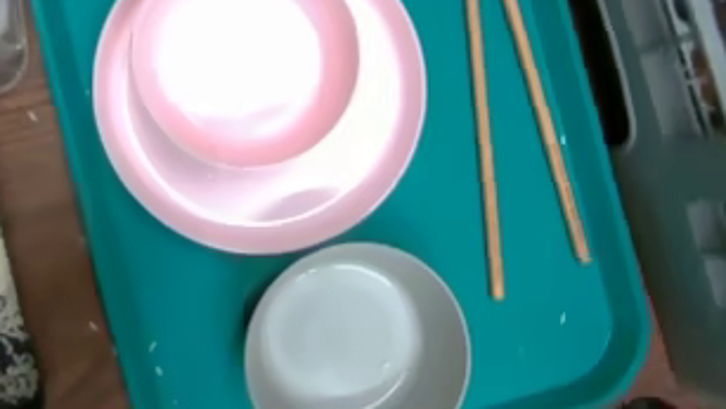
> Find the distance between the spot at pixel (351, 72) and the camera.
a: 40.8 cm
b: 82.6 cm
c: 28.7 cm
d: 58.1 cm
a
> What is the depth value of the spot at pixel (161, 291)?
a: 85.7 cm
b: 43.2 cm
b
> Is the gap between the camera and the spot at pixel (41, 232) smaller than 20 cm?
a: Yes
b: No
b
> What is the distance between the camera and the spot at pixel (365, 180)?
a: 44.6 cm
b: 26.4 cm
a
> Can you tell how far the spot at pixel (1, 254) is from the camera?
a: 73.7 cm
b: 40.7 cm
b
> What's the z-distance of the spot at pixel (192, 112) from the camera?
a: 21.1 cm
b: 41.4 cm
b
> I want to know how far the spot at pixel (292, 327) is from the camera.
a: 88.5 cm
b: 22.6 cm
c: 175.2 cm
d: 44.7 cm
d
